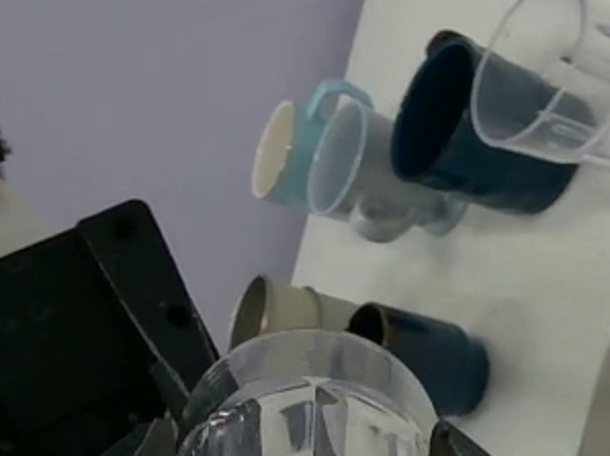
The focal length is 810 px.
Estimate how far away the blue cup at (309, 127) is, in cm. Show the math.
True span ≈ 10.8 cm
Edge pixels: (264, 199), (340, 81)
Span in the image = √((340 - 264)² + (199 - 81)²) = 140 px
Depth = focal length × true span / span in the image = 810 × 10.8 / 140 = 62.5 cm
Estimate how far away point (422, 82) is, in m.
0.50
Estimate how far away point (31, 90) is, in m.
0.80
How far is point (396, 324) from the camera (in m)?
0.47
